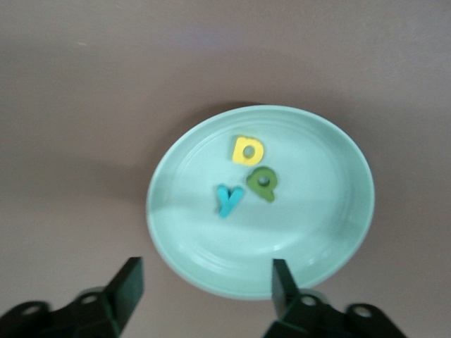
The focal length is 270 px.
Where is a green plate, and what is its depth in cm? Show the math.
Location: (352, 212)
Endpoints: (150, 231), (370, 172)
Span in the image = √((370 - 150)² + (231 - 172)²) = 228 px
Real span ≈ 19.8 cm
Distance = focal length · real span / span in the image = 270 · 19.8 / 228 = 23.4 cm
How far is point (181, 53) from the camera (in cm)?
21.0
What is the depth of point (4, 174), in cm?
24.9
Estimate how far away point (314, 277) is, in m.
0.278
